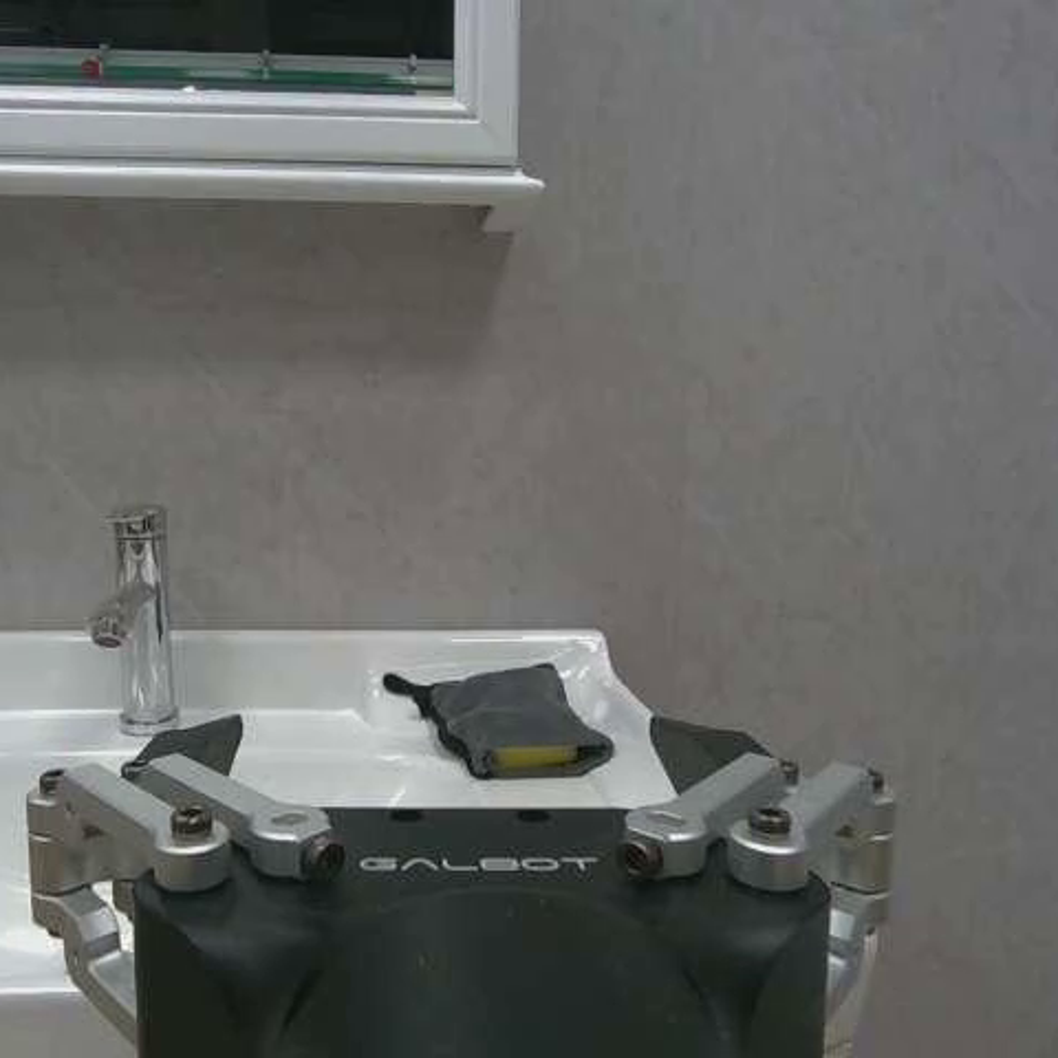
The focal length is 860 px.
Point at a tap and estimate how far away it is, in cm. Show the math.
Pixel: (144, 695)
Opposite edges: (123, 511), (136, 733)
Apparent span = sqrt((136 - 123)**2 + (733 - 511)**2) = 222 px
Actual span ~ 18.9 cm
Depth = focal length * actual span / apparent span = 860 * 18.9 / 222 = 73.2 cm
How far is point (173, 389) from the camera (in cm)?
77.4
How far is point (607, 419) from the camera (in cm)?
80.2
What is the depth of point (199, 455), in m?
0.782
